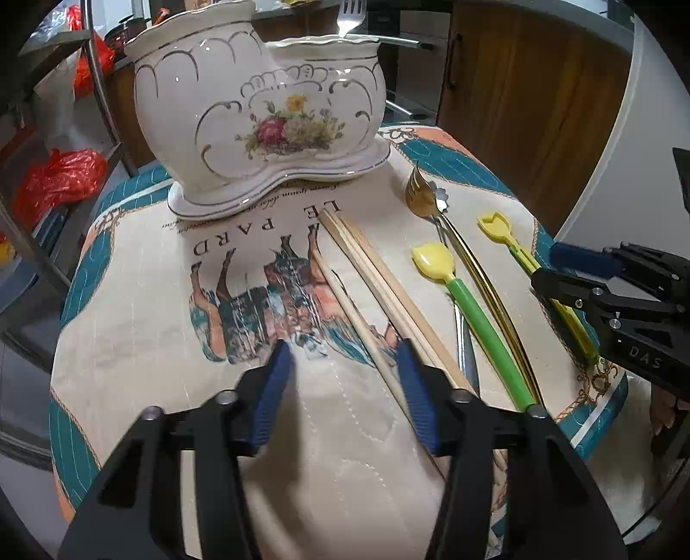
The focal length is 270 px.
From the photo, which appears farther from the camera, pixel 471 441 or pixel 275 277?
pixel 275 277

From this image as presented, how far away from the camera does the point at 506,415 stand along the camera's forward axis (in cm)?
6.4

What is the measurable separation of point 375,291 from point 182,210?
145 millimetres

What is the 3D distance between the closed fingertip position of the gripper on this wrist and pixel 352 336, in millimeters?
10

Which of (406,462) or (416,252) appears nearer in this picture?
(406,462)

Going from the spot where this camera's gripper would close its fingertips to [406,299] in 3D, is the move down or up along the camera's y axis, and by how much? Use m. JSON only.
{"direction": "up", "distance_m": 0.025}

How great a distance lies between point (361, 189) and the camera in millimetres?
203

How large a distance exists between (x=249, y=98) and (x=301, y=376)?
0.150 m

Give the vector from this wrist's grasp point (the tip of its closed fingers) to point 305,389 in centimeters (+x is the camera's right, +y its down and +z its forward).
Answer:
(-1.6, 1.5, -1.5)

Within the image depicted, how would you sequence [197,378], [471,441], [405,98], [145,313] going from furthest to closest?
[405,98] → [145,313] → [197,378] → [471,441]

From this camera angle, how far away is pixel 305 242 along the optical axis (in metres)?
0.169

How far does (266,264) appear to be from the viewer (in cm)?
15.8

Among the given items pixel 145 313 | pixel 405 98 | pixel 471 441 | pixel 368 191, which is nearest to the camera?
pixel 471 441

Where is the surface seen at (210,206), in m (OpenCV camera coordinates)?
(-0.090, -0.052, 0.162)

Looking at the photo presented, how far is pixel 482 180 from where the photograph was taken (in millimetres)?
214

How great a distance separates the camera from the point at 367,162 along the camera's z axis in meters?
0.186

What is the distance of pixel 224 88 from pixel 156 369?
0.157m

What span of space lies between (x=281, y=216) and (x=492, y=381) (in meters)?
0.171

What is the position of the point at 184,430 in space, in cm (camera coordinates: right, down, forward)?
(-5.1, 4.8, 6.5)

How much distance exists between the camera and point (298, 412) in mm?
109

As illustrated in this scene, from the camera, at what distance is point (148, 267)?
0.520ft

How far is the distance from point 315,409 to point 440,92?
0.693 m

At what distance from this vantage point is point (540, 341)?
0.124 metres

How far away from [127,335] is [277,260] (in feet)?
0.375

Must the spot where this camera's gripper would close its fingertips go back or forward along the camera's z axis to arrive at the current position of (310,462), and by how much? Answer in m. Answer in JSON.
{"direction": "back", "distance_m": 0.035}

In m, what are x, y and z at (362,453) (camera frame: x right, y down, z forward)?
(0.009, 0.074, 0.098)

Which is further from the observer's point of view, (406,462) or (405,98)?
(405,98)
